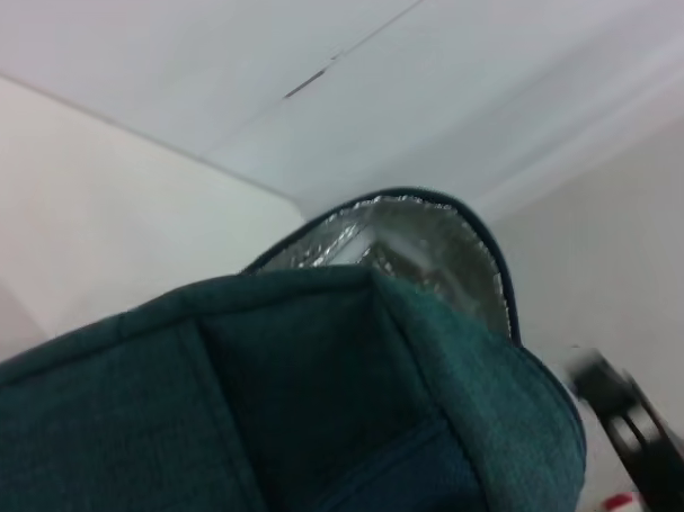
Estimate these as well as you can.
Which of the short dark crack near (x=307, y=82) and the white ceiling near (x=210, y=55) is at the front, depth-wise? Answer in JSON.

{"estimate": "white ceiling"}

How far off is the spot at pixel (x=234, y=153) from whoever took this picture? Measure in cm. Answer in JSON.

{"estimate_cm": 66.8}

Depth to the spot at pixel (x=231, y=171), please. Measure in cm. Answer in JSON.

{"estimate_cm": 70.1}

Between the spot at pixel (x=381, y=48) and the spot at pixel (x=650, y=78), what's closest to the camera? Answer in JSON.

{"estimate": "spot at pixel (x=381, y=48)"}

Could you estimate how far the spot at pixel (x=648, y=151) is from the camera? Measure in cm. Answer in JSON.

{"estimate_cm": 161.8}

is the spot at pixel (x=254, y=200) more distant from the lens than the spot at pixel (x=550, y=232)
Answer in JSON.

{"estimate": false}

